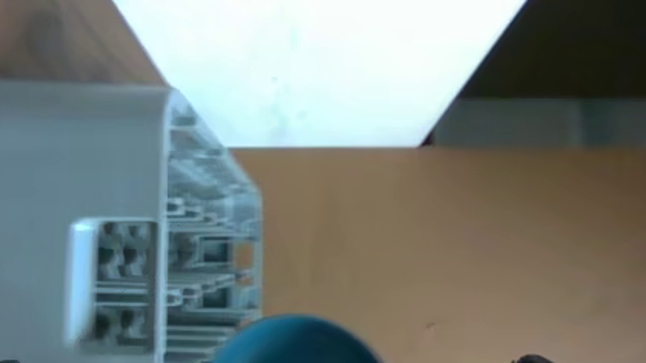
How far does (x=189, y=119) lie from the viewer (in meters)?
0.302

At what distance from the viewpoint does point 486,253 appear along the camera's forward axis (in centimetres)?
80.6

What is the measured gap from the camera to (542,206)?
2.690 ft

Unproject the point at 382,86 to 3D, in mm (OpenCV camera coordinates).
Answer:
(69, -113, 619)

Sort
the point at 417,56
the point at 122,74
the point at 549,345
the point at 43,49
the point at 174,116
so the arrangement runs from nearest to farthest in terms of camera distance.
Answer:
the point at 174,116 < the point at 43,49 < the point at 122,74 < the point at 417,56 < the point at 549,345

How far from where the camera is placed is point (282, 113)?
69.1 centimetres

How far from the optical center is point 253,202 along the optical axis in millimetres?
675

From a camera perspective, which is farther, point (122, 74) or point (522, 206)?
point (522, 206)

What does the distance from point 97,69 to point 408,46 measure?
0.305 m

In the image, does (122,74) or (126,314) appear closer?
(126,314)

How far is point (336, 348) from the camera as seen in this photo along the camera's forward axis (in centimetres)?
47.8

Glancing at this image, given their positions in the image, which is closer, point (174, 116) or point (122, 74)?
point (174, 116)

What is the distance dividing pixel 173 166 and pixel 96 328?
0.201m

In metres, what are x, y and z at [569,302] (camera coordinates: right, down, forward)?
(0.374, 0.185, 0.794)

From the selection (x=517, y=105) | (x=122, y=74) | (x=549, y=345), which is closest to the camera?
(x=122, y=74)

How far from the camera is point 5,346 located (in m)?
0.214

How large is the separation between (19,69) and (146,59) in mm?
245

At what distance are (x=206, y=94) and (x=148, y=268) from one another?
431mm

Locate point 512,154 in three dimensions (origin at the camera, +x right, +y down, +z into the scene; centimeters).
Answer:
(30.0, -4.2, 83.4)

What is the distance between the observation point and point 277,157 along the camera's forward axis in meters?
0.830

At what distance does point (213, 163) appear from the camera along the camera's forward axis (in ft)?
1.416

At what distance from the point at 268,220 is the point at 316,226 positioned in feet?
0.255

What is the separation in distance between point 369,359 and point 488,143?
0.488 m
